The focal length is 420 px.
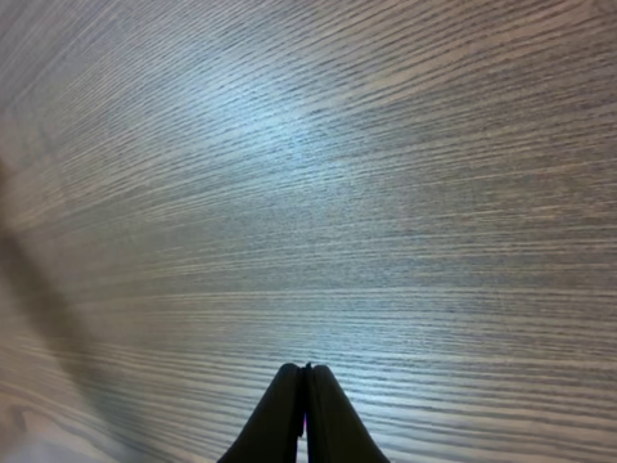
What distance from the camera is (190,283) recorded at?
0.284 m

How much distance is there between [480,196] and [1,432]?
807 mm

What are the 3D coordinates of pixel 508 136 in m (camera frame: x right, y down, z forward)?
(0.075, -0.036, 0.157)

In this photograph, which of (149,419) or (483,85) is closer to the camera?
(483,85)

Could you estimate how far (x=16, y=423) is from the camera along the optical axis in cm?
59.4

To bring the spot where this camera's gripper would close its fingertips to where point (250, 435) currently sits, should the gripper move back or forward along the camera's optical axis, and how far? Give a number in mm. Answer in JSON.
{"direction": "back", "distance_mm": 34}

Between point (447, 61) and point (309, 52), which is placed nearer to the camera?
point (447, 61)

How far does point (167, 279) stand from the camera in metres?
0.297

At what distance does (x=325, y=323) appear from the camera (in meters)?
0.229

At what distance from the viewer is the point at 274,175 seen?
22.1cm

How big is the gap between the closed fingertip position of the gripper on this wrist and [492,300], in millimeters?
114

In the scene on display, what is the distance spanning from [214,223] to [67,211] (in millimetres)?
174

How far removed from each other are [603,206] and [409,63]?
8.9cm

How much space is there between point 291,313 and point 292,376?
0.522 feet

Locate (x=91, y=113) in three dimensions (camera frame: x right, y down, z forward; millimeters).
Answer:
(-155, -84, 295)

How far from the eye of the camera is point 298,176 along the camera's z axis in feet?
0.698

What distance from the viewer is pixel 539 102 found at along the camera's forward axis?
0.149 meters

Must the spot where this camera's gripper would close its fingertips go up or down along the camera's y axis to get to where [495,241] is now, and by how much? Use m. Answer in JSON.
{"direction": "up", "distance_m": 0.031}

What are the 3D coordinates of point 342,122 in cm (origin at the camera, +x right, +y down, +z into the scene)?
(1.6, -5.0, 19.2)

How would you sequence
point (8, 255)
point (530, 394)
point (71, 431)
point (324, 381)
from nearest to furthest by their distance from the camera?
point (324, 381), point (530, 394), point (8, 255), point (71, 431)

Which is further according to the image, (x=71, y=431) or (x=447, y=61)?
(x=71, y=431)

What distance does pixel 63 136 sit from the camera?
32.3 centimetres

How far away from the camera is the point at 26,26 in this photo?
12.24 inches

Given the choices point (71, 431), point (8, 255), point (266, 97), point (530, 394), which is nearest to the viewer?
point (530, 394)

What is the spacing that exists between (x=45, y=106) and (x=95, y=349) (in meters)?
0.220

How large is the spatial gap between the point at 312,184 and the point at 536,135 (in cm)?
10.0

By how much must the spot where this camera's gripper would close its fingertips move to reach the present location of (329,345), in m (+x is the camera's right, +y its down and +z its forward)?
(0.013, 0.029, 0.137)
